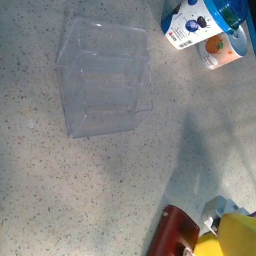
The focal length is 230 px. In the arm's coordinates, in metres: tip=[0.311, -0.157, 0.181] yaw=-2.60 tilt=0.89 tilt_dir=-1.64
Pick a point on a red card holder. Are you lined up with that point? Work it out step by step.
Red card holder: pixel (169, 247)
Going straight down, the gripper lands at: (11, 205)
Offset right in the image: about 0.201 m
Offset up in the image: about -0.059 m
Image right, in the arm's axes = (cos(yaw), sin(yaw)) = (cos(-2.60), sin(-2.60)) = (-0.857, -0.516)
Image up, in the arm's axes = (-sin(yaw), cos(yaw)) = (0.516, -0.857)
Move = offset right * image right + offset up * image up = 0.201 * (-0.857, -0.516) + (-0.059) * (0.516, -0.857) = (-0.203, -0.053) m
Goal = tip + move = (0.311, -0.157) + (-0.203, -0.053) = (0.108, -0.210) m
Length of the move = sqrt((-0.203)^2 + (-0.053)^2) = 0.210 m
Lined up (within 0.02 m)? 0.210 >= 0.02, so no
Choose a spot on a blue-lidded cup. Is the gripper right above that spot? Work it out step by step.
Blue-lidded cup: pixel (192, 20)
Going straight down, the gripper lands at: (11, 205)
Offset right in the image: about 0.233 m
Offset up in the image: about 0.279 m
Image right, in the arm's axes = (cos(yaw), sin(yaw)) = (cos(-2.60), sin(-2.60)) = (-0.857, -0.516)
Image up, in the arm's axes = (-sin(yaw), cos(yaw)) = (0.516, -0.857)
Move = offset right * image right + offset up * image up = 0.233 * (-0.857, -0.516) + 0.279 * (0.516, -0.857) = (-0.056, -0.359) m
Goal = tip + move = (0.311, -0.157) + (-0.056, -0.359) = (0.255, -0.516) m
Length of the move = sqrt((-0.056)^2 + (-0.359)^2) = 0.363 m
Lined up (within 0.02 m)? 0.363 >= 0.02, so no
